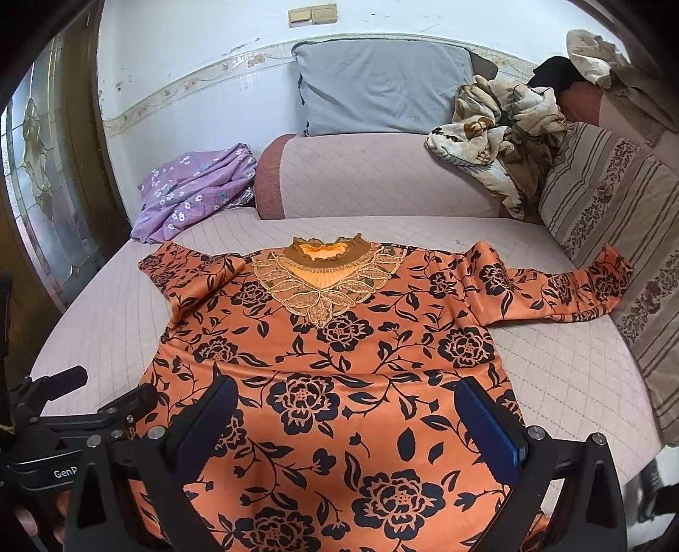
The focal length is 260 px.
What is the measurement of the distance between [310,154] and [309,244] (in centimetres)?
33.7

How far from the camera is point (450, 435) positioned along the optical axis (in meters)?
0.226

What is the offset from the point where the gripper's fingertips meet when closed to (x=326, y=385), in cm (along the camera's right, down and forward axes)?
(-1.9, 5.5, 13.5)

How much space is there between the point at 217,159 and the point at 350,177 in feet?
1.755

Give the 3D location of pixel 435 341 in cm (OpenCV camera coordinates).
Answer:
(12.2, 5.7, 33.1)

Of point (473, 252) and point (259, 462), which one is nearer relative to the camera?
point (259, 462)

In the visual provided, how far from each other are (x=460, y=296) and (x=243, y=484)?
38.8 cm

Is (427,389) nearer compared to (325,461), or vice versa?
(325,461)

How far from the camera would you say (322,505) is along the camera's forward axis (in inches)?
7.18

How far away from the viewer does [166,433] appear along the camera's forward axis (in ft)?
0.208

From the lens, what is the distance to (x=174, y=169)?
75.9 centimetres

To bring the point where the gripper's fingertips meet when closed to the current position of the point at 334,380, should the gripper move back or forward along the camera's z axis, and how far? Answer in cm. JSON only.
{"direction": "forward", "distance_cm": 14.2}

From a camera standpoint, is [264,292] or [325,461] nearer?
[325,461]

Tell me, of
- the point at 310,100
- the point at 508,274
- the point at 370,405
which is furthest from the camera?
the point at 310,100

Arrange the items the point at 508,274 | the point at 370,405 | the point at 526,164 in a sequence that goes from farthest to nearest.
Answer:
the point at 526,164, the point at 508,274, the point at 370,405

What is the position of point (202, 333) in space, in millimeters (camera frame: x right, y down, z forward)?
(-218, 55, 363)

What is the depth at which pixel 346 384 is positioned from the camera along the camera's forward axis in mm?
265

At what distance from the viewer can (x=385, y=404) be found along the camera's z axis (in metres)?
0.257

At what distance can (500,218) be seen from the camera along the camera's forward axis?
25.56 inches

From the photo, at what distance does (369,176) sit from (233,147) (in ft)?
1.896

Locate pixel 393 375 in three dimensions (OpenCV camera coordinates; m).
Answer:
(0.054, 0.084, 0.274)

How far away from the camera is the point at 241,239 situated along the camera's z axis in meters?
0.616

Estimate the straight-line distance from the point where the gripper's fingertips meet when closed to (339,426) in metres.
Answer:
0.149

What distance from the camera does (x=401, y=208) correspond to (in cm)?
68.3

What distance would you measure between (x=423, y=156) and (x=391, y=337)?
0.555 meters

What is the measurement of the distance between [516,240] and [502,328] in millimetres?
337

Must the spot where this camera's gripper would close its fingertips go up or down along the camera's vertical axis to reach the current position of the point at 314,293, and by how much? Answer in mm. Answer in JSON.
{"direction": "up", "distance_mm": 44}
